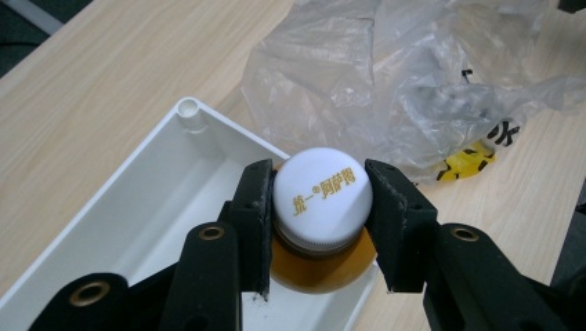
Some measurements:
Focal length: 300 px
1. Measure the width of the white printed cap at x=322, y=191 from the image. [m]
0.03 m
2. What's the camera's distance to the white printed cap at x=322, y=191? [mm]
92 mm
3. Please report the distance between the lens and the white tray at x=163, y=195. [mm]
284 mm
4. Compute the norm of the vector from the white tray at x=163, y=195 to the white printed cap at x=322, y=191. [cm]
23 cm
